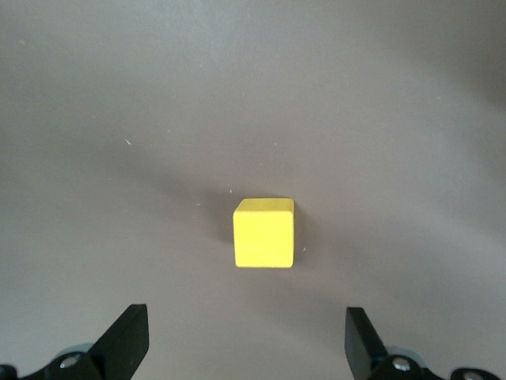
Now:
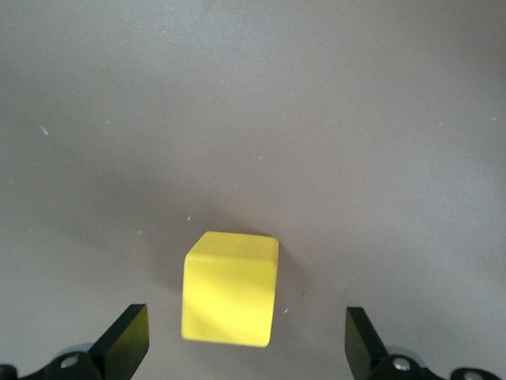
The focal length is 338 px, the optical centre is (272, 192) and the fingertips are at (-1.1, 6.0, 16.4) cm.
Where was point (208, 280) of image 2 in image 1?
[249, 228]
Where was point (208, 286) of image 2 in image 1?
[249, 231]
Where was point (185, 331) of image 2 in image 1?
[238, 261]
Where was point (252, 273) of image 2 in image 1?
[276, 220]
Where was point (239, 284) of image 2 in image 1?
[269, 230]
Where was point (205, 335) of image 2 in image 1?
[250, 263]
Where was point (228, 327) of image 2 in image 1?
[264, 257]
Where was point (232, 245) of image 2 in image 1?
[262, 204]
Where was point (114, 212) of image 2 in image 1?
[179, 192]
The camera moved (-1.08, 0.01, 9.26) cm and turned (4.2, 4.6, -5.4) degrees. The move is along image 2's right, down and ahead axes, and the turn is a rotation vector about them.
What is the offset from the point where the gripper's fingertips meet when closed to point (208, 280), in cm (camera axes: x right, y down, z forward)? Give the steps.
Match in image 1: (249, 228)
Lens distortion: small
With the camera's turn undone = (249, 228) rotated by (-4.2, -4.6, 5.4) degrees = (217, 250)
Shift in y = 250 - 280 = -30 px
Pixels from centre = 250 - 192 = 58 px
Depth = (focal length · move down - pixels from centre · move ahead) / shift = (338 · 0.01 - 58 · 9.26) / (-30) = (3.38 - 537.08) / (-30) = -533.7 / (-30) = 17.8 cm
Right of the camera = (x - centre x) · depth / focal length = (208 - 272) · 17.8 / 338 = -3.4 cm
Down from the camera = (y - centre y) · depth / focal length = (280 - 192) · 17.8 / 338 = 4.6 cm
From the fingertips = (right, down, depth) - fingertips = (-3.4, 4.6, 17.8) - (-1.1, 6.0, 16.4) = (-2.3, -1.4, 1.4) cm
Between the fingers? no
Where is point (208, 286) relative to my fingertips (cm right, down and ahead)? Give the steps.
Match in image 1: (249, 231)
Lens distortion: small
With the camera's turn undone = (249, 231) rotated by (-4.2, -4.6, 5.4) degrees = (216, 253)
Shift in y = 253 - 286 = -33 px
Pixels from centre = 253 - 192 = 61 px
Depth = (focal length · move down - pixels from centre · move ahead) / shift = (338 · 0.01 - 61 · 9.26) / (-33) = (3.38 - 564.86) / (-33) = -561.48 / (-33) = 17.0 cm
Right of the camera = (x - centre x) · depth / focal length = (208 - 272) · 17.0 / 338 = -3.2 cm
Down from the camera = (y - centre y) · depth / focal length = (286 - 192) · 17.0 / 338 = 4.7 cm
From the fingertips = (right, down, depth) - fingertips = (-3.2, 4.7, 17.0) - (-1.1, 6.0, 16.4) = (-2.1, -1.3, 0.6) cm
Between the fingers? maybe
